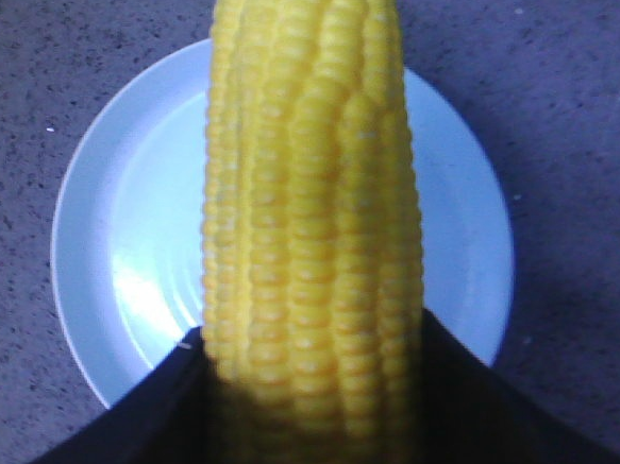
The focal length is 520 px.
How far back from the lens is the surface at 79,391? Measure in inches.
~9.1 inches
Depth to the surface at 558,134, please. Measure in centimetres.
~22.7 centimetres
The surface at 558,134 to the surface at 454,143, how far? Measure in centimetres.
~5.1 centimetres
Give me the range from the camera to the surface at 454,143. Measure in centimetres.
~21.2 centimetres
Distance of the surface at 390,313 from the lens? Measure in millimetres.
~88 millimetres
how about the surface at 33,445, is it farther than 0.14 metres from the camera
Yes
